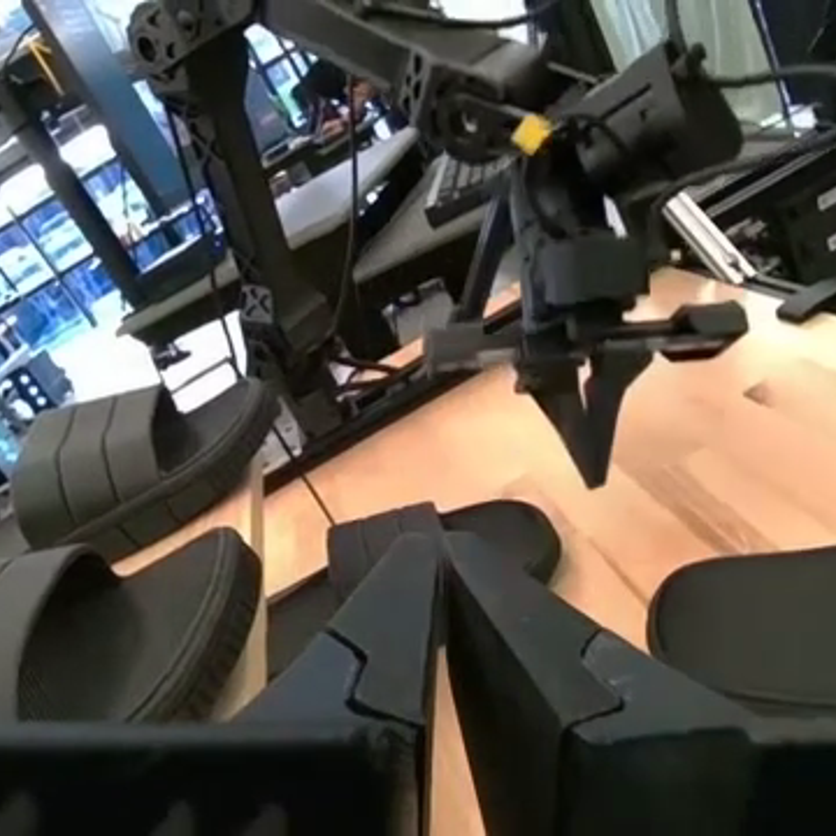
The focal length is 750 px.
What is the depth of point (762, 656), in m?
0.287
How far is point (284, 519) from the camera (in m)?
0.688
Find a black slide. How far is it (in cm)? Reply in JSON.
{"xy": [128, 465], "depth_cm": 38.7}
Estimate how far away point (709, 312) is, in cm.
41.2
